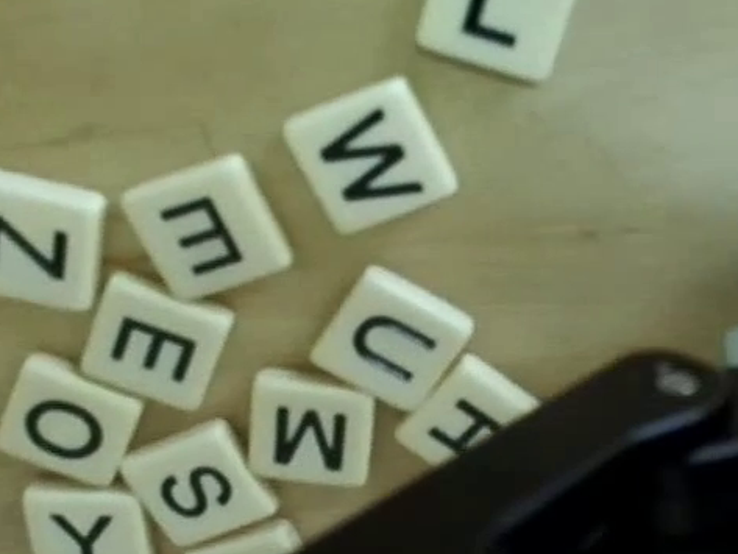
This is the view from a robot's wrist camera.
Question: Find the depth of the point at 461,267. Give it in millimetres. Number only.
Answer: 176

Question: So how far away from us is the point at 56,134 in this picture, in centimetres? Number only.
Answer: 17.6

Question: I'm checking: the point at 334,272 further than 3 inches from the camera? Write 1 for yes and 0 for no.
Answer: 1

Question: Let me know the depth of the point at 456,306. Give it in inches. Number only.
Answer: 7.1

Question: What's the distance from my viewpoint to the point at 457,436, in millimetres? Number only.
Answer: 186

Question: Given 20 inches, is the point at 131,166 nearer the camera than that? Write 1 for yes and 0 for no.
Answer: 1

